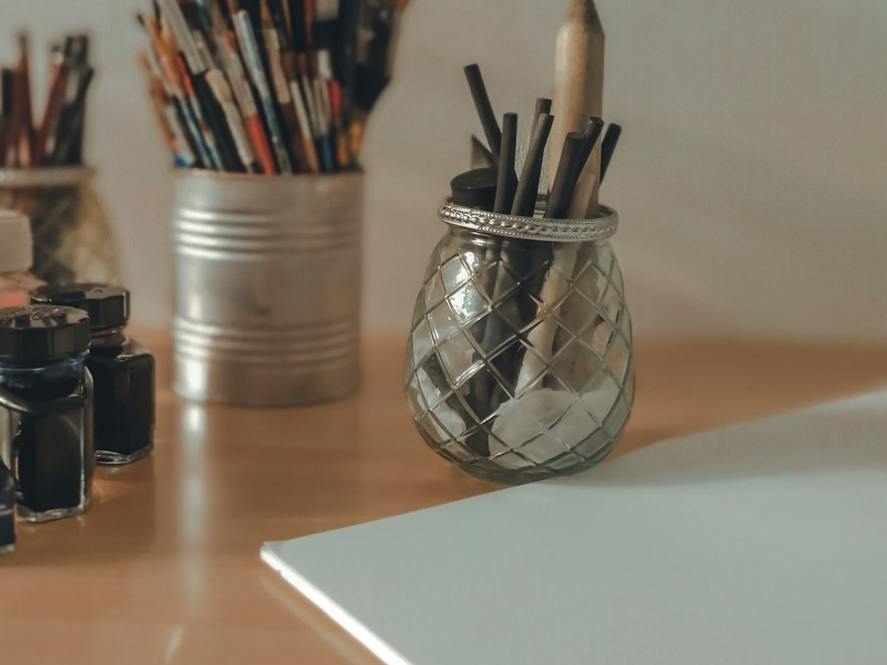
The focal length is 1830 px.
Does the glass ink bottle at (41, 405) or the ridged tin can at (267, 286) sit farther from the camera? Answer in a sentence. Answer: Between the glass ink bottle at (41, 405) and the ridged tin can at (267, 286), the more distant from the lens is the ridged tin can.
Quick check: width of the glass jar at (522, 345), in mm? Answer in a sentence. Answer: The real width of the glass jar at (522, 345) is roughly 89 millimetres.
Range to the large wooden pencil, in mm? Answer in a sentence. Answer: The z-distance from the camera to the large wooden pencil is 746 millimetres.
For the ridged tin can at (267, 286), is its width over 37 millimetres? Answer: Yes
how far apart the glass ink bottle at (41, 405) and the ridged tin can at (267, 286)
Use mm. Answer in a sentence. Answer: Measured in 3D, the distance from the glass ink bottle at (41, 405) to the ridged tin can at (267, 286) is 176 millimetres.
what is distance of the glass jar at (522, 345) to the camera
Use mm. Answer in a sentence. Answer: From where the picture was taken, the glass jar at (522, 345) is about 728 millimetres away.
